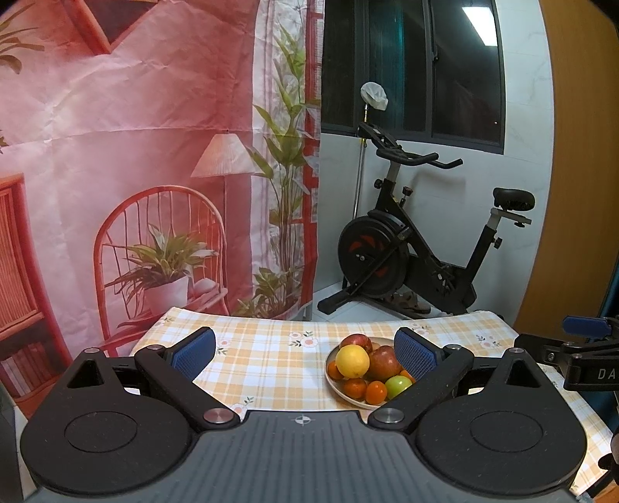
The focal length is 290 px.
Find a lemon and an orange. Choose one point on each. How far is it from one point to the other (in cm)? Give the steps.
Lemon: pixel (351, 360), depth ≈ 44.4 cm
Orange: pixel (377, 390), depth ≈ 42.3 cm
Difference in the image plane ≈ 6.3 cm
Depth difference = 44.4 − 42.3 = 2.1 cm
Straight-line distance = √(difference in the image plane² + depth difference²) = √(6.3² + 2.1²) = 6.6 cm
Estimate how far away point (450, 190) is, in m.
1.443
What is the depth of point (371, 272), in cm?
161.8
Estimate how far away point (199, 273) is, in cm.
80.0
